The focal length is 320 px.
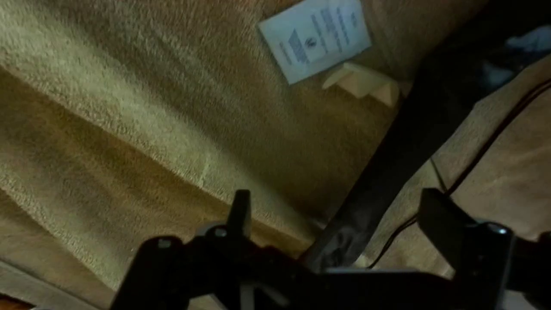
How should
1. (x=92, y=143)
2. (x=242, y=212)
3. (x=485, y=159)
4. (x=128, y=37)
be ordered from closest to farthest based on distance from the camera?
(x=242, y=212), (x=128, y=37), (x=92, y=143), (x=485, y=159)

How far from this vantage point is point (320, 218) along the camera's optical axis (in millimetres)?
426

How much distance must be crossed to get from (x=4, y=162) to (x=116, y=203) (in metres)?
0.110

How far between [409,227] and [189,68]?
15.09 inches

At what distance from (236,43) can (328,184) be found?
20.3 cm

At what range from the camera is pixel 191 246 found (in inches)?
4.51

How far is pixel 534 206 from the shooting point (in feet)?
1.554

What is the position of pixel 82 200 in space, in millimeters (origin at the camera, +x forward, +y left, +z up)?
(355, 219, -49)

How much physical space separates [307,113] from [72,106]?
19.8cm

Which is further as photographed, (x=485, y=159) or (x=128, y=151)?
(x=485, y=159)

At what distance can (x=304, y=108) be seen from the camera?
0.308m

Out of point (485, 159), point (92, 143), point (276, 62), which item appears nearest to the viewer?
point (276, 62)

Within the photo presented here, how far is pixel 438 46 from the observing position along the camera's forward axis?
0.907 ft

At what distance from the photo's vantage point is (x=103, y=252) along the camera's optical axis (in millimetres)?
405

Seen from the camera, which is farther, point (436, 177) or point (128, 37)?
point (436, 177)

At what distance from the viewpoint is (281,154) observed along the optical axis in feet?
1.126

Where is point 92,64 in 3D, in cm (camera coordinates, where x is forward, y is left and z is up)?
(24.5, 14.3, 7.2)

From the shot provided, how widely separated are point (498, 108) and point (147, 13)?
1.160 ft

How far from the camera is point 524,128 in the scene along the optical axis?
0.362m

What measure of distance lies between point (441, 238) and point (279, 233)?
30.2cm

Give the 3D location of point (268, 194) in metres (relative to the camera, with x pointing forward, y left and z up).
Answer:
(0.367, 0.010, -0.044)

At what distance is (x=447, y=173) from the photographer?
40.5 centimetres

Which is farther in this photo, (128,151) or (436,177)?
(436,177)
